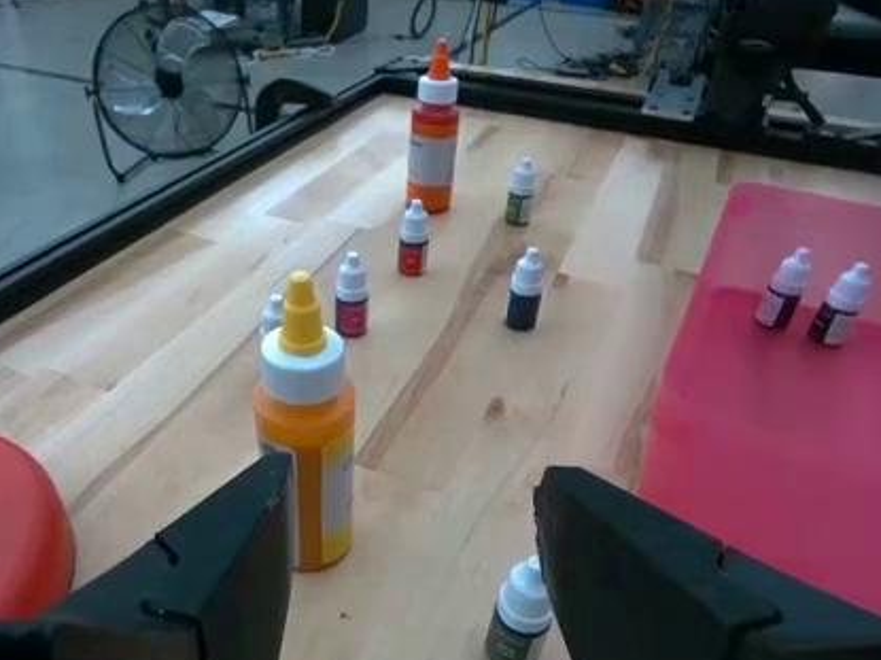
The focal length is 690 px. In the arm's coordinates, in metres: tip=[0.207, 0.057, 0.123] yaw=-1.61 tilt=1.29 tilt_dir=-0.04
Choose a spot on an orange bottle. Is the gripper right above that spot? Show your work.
Orange bottle: at (311, 438)
Going straight down, the gripper lands: below the picture
Offset right in the picture ≈ -0.026 m
Offset up in the picture ≈ 0.093 m
Picture right, in the arm's axes = (cos(yaw), sin(yaw)) = (cos(-1.61), sin(-1.61)) = (-0.039, -0.999)
Picture up, in the arm's axes = (-sin(yaw), cos(yaw)) = (0.999, -0.039)
Move = offset right * picture right + offset up * picture up = -0.026 * (-0.039, -0.999) + 0.093 * (0.999, -0.039) = (0.094, 0.022) m
Target = tip + move = (0.207, 0.057) + (0.094, 0.022) = (0.301, 0.079) m
Distance to move = sqrt(0.094^2 + 0.022^2) = 0.097 m
Lined up (within 0.02 m)? 0.097 >= 0.02, so no
